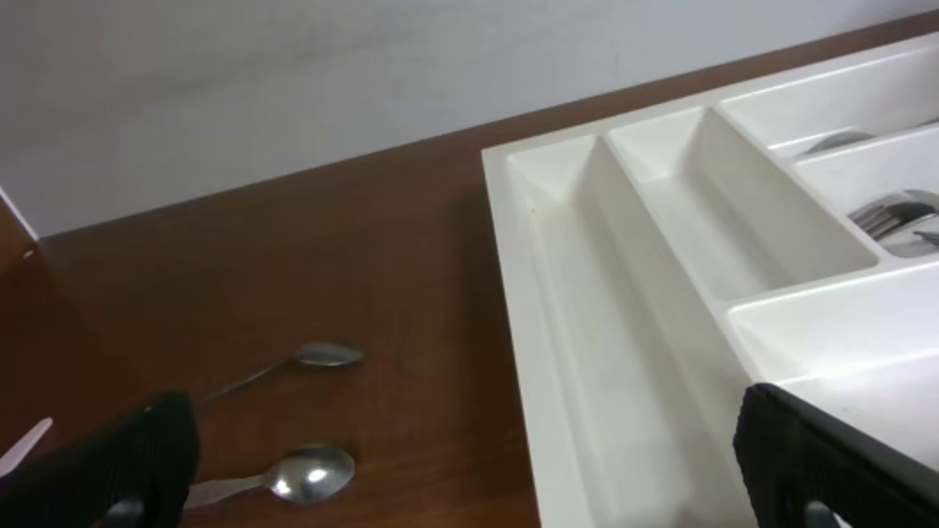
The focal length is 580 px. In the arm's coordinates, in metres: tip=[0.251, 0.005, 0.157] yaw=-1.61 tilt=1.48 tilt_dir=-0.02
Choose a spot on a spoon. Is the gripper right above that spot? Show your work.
Spoon: at (311, 475)
Going straight down, the gripper lands: below the image
Gap right in the image ≈ -0.120 m
Gap up in the image ≈ 0.111 m
Image right, in the arm's axes = (cos(yaw), sin(yaw)) = (cos(-1.61), sin(-1.61)) = (-0.039, -0.999)
Image up, in the arm's axes = (-sin(yaw), cos(yaw)) = (0.999, -0.039)
Move = gap right × image right + gap up × image up = -0.120 × (-0.039, -0.999) + 0.111 × (0.999, -0.039) = (0.116, 0.116) m
Target = tip + move = (0.251, 0.005) + (0.116, 0.116) = (0.367, 0.121) m
Length of the move = √(0.116² + 0.116²) = 0.164 m
Lined up (within 0.02 m)? 0.164 ≥ 0.02, so no
